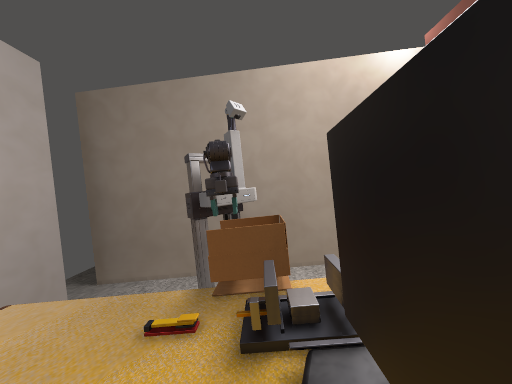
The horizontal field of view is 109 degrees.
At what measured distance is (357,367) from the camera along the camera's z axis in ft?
0.88

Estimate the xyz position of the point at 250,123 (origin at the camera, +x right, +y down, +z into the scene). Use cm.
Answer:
(-7.0, -87.0, 234.5)

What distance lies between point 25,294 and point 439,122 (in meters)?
2.70

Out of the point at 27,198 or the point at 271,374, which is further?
the point at 27,198

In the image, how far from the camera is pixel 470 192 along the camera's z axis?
73 mm

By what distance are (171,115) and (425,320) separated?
2.78 meters

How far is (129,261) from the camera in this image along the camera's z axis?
2.43m

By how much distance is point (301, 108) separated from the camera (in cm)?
231.9

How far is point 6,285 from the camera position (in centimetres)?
147.5

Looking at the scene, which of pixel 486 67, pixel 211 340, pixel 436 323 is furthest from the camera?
pixel 211 340

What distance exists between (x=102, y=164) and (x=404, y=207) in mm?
3147

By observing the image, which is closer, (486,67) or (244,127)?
(486,67)

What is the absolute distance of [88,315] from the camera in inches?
20.82

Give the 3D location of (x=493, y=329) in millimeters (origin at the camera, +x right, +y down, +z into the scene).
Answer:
(90, 52, 70)

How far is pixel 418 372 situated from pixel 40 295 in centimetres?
272.4

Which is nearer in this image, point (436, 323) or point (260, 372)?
point (436, 323)

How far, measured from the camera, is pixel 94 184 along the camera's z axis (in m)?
2.43

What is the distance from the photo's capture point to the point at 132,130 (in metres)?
2.40

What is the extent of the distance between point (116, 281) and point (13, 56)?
255.2 cm

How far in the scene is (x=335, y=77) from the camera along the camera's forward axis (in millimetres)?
2299

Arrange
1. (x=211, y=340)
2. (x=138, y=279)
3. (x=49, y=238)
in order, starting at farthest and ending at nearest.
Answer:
(x=138, y=279)
(x=49, y=238)
(x=211, y=340)

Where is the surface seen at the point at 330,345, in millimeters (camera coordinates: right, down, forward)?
(122, 251, 302)

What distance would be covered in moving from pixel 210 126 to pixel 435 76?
250.3 centimetres
